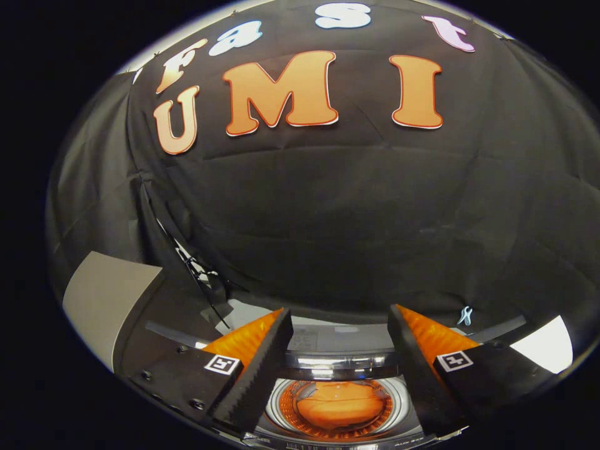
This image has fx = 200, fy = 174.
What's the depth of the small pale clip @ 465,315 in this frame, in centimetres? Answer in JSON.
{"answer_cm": 77.6}
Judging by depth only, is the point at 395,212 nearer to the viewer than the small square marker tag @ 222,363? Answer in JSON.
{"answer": false}
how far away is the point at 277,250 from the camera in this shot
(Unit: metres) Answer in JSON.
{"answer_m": 0.929}
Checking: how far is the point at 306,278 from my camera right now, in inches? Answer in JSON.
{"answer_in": 38.9}
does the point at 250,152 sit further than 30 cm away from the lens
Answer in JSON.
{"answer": true}
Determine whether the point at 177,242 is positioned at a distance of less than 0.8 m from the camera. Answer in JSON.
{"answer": false}
